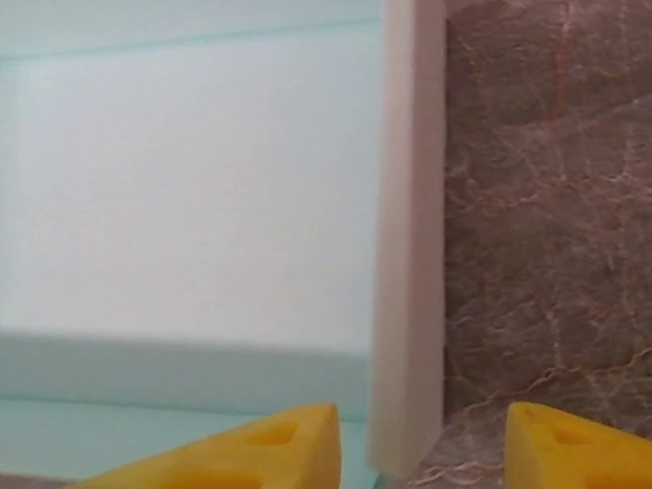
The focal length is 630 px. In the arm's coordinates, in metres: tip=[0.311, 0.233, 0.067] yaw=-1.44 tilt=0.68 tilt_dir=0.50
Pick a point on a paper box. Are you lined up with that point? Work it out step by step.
Paper box: at (175, 184)
Spot straight below the gripper: (487, 388)
Offset right in the image: about -0.083 m
Offset up in the image: about 0.050 m
Image right, in the arm's axes = (cos(yaw), sin(yaw)) = (cos(-1.44), sin(-1.44)) = (0.130, -0.991)
Image up, in the arm's axes = (-sin(yaw), cos(yaw)) = (0.991, 0.130)
Move = offset right * image right + offset up * image up = -0.083 * (0.130, -0.991) + 0.050 * (0.991, 0.130) = (0.039, 0.089) m
Goal = tip + move = (0.311, 0.233) + (0.039, 0.089) = (0.350, 0.322) m
Length of the move = sqrt(0.039^2 + 0.089^2) = 0.097 m
Lined up (within 0.02 m)? 0.097 >= 0.02, so no
